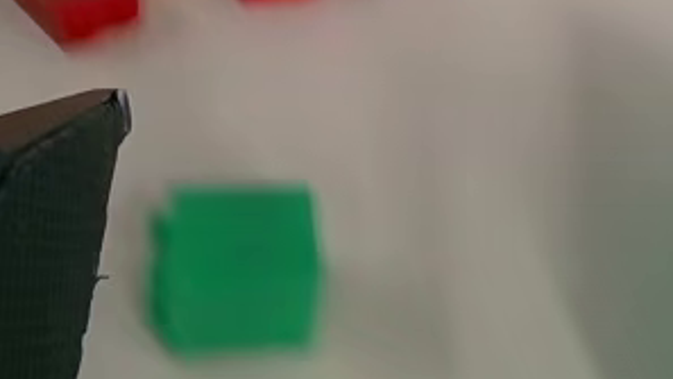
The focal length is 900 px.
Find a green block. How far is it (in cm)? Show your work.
Location: (234, 264)
Opposite edges: (234, 184), (234, 352)
Apparent size = 352 - 184 = 168 px
True size ≈ 4.3 cm
Depth = focal length × true size / apparent size = 900 × 4.3 / 168 = 23.0 cm
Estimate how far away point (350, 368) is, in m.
0.229
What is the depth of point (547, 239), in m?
0.272
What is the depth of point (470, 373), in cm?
23.4
